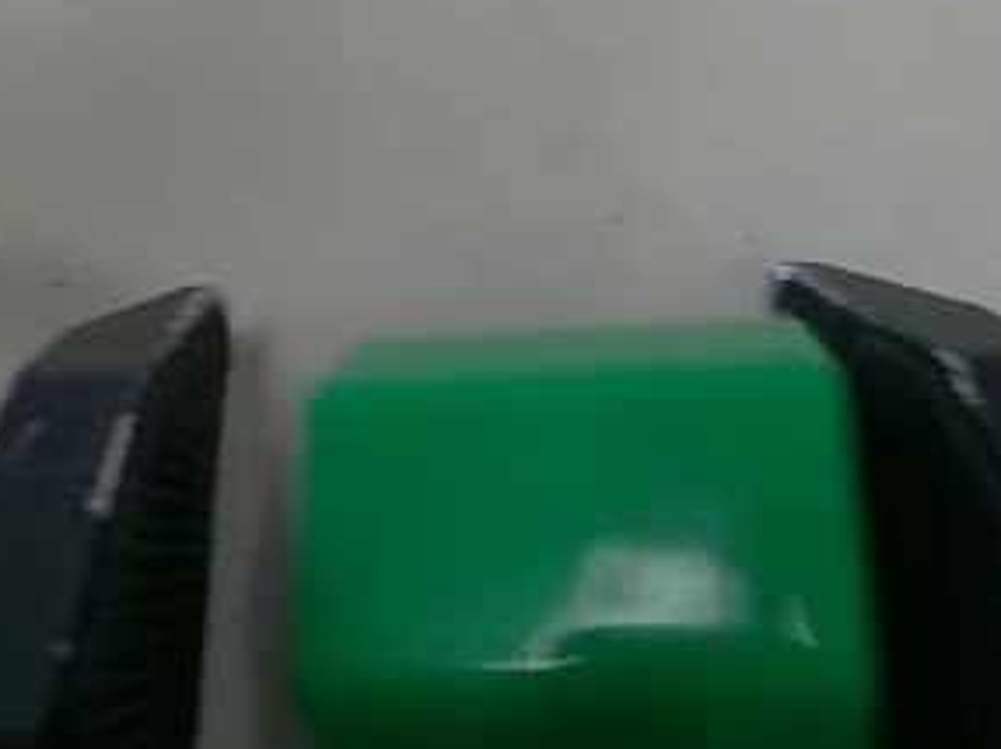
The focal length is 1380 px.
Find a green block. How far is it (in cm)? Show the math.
Position in the image: (586, 642)
Opposite edges: (295, 598), (869, 598)
Apparent span = 869 - 295 = 574 px
Actual span ≈ 3.1 cm
Depth = focal length · actual span / apparent span = 1380 · 3.1 / 574 = 7.5 cm
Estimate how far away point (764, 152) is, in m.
0.112
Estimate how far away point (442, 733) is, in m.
0.075
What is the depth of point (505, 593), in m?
0.074
